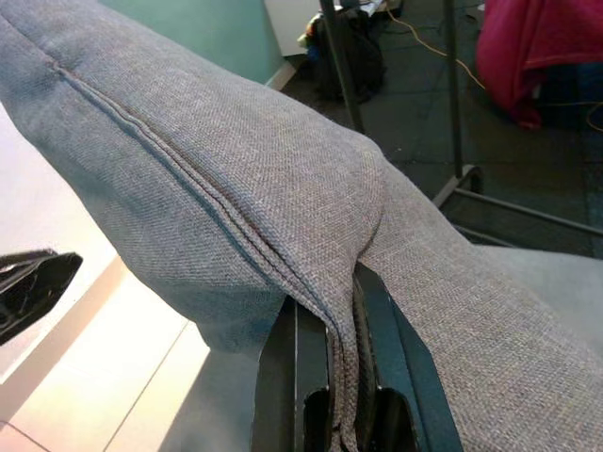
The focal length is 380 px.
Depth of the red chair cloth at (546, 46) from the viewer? Depth: 95.6 centimetres.
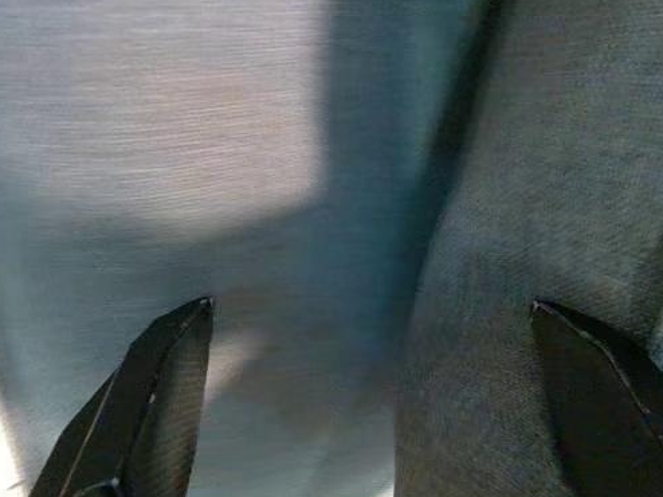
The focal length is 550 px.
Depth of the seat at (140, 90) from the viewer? Depth: 9.1 centimetres.
